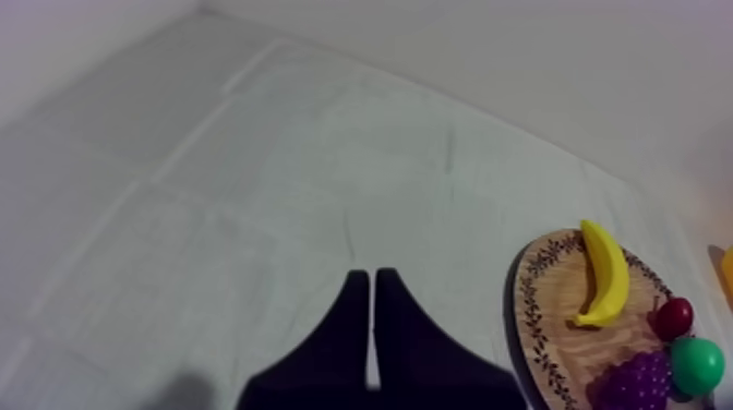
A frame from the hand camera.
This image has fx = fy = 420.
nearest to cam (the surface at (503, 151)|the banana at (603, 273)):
the banana at (603, 273)
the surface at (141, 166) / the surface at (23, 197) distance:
132 mm
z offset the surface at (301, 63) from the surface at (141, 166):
219 mm
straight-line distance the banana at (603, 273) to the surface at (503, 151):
244 mm
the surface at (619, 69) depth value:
549 mm
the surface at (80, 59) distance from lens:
444 mm
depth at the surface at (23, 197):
308 mm
